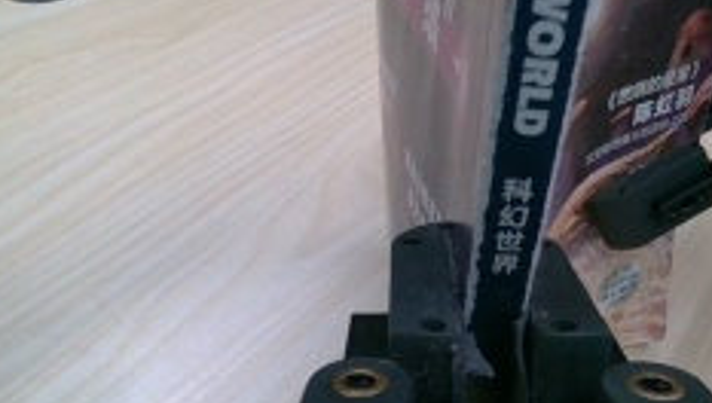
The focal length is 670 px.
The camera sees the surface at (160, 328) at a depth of 27.0 centimetres.
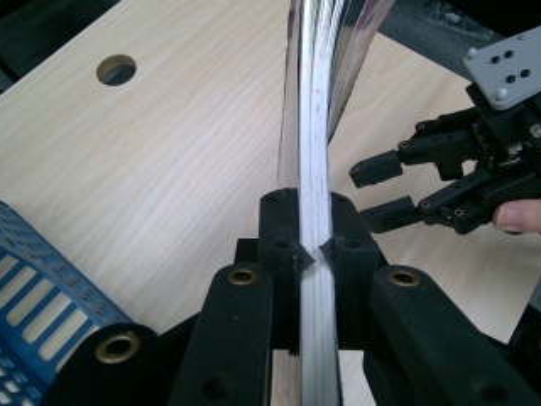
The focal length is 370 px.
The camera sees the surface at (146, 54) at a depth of 45.9 centimetres.
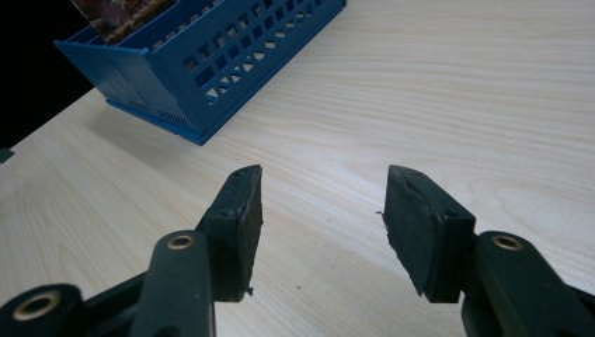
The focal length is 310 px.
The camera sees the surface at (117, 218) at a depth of 25.4 centimetres.
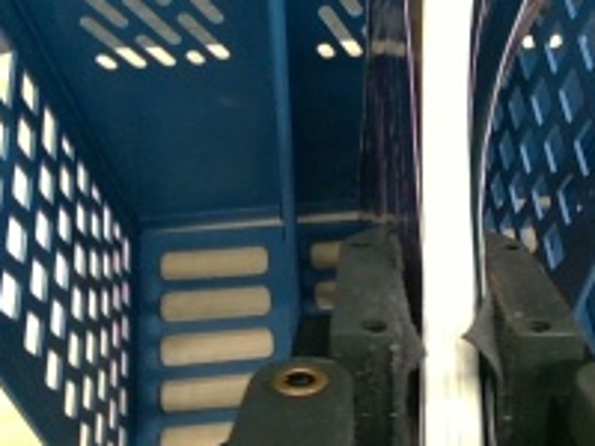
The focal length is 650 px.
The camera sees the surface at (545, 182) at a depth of 20.1 centimetres.
